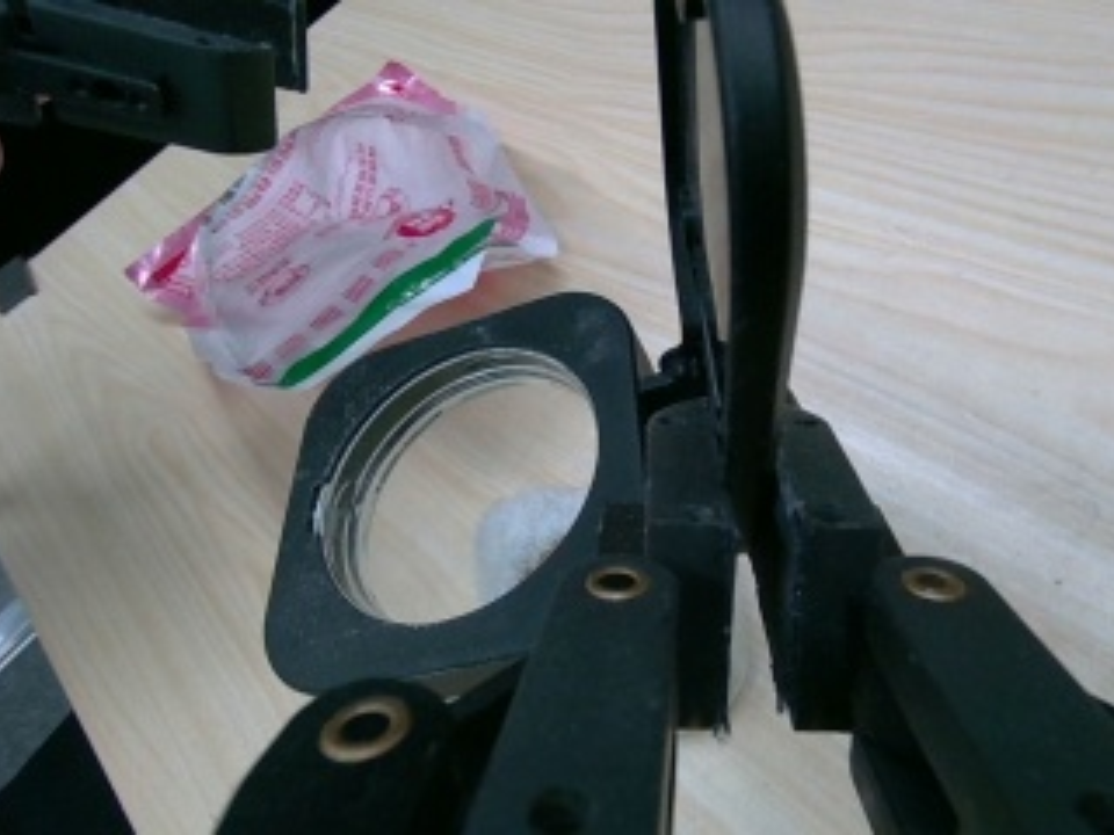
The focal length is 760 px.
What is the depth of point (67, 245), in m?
0.415
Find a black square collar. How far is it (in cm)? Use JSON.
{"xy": [322, 589], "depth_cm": 11.9}
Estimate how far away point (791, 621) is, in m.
0.075
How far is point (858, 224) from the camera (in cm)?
25.0
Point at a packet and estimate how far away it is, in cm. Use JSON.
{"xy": [349, 224], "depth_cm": 26.5}
